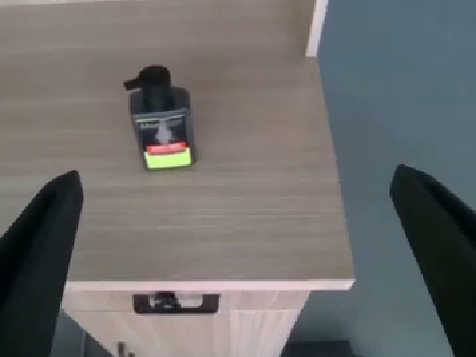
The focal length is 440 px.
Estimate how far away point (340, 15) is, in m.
1.714
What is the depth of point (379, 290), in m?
1.153
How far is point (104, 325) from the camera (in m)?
0.655
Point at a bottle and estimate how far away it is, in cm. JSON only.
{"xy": [162, 119], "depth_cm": 44.3}
